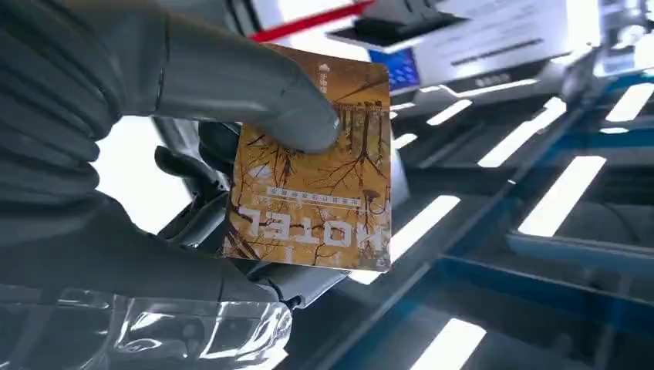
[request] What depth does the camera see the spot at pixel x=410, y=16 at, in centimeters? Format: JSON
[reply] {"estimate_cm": 113.5}
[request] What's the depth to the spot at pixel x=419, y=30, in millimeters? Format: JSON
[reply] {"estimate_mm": 1141}
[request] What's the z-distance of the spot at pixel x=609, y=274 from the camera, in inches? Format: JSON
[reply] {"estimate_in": 72.7}
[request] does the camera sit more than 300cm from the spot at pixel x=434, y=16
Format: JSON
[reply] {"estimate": false}
